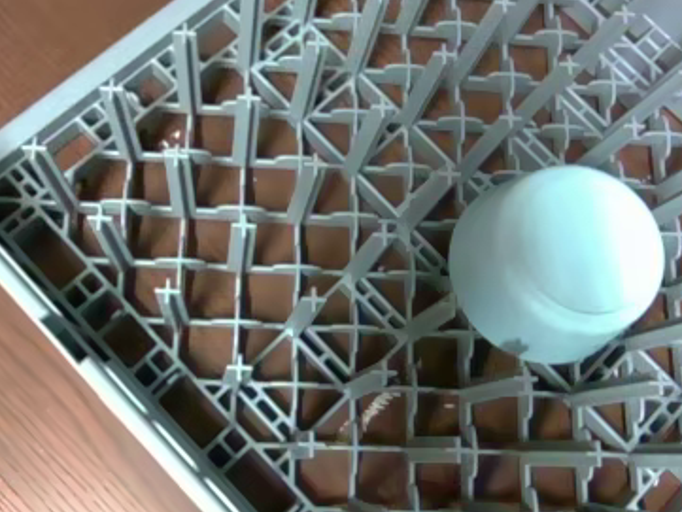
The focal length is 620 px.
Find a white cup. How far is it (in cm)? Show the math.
Location: (556, 246)
Edges: (516, 180), (599, 346)
Apparent size = sqrt((599 - 516)^2 + (346 - 180)^2) = 186 px
True size: about 10.1 cm
Depth = focal length * true size / apparent size = 620 * 10.1 / 186 = 33.7 cm
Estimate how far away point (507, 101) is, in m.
0.435
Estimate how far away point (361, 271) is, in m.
0.402
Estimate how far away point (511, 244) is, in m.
0.331
